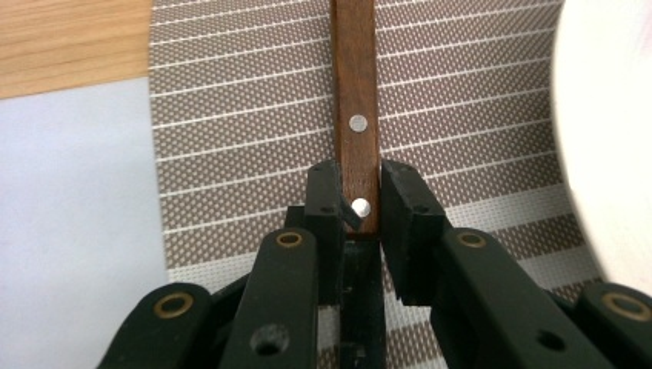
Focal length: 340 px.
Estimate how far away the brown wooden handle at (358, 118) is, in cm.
10.5
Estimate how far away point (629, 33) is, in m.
0.108
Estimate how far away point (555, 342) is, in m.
0.050
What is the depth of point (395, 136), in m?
0.125
